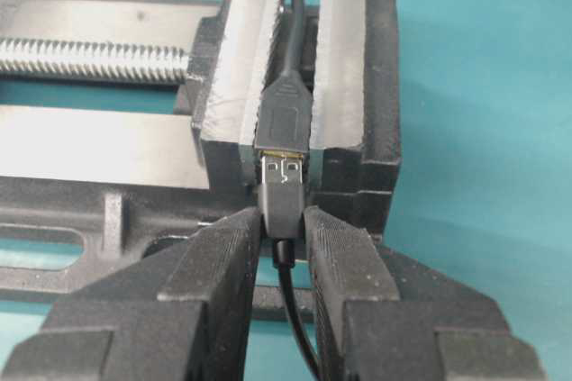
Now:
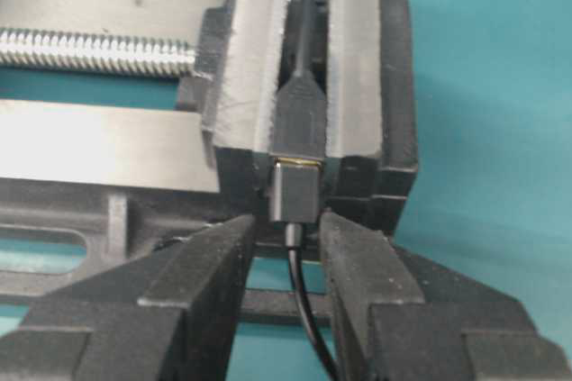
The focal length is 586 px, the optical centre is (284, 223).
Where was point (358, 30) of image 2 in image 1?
[345, 33]
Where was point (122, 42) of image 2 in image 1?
[121, 50]
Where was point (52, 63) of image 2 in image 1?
[56, 70]
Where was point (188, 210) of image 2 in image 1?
[181, 208]
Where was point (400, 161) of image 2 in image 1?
[383, 155]
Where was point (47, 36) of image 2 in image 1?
[51, 45]
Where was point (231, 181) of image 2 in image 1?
[219, 176]
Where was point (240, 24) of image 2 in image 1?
[232, 30]
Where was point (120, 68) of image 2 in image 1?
[119, 75]
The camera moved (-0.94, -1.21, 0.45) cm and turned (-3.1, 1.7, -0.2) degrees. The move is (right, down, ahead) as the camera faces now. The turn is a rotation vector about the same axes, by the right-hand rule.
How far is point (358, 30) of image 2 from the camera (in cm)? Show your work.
Same point in image 1: (345, 33)
Lens distortion: small
Corrected for the turn = (345, 33) rotated by (3.1, -1.7, 0.2) degrees = (329, -2)
Disparity in y = -2 - 30 = -32 px
Pixels from centre = -2 - 223 = -225 px
Depth = (focal length * move down - pixels from centre * move ahead) / disparity = (586 * (-1.21) - (-225) * 0.45) / (-32) = (-709.06 - (-101.25)) / (-32) = -607.81 / (-32) = 19.0 cm
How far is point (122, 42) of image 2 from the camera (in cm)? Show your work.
Same point in image 1: (121, 50)
Lens distortion: small
Corrected for the turn = (121, 50) rotated by (3.1, -1.7, 0.2) degrees = (100, 13)
Disparity in y = 13 - 42 = -29 px
Pixels from centre = 13 - 223 = -210 px
Depth = (focal length * move down - pixels from centre * move ahead) / disparity = (586 * (-1.21) - (-210) * 0.45) / (-29) = (-709.06 - (-94.5)) / (-29) = -614.56 / (-29) = 21.2 cm
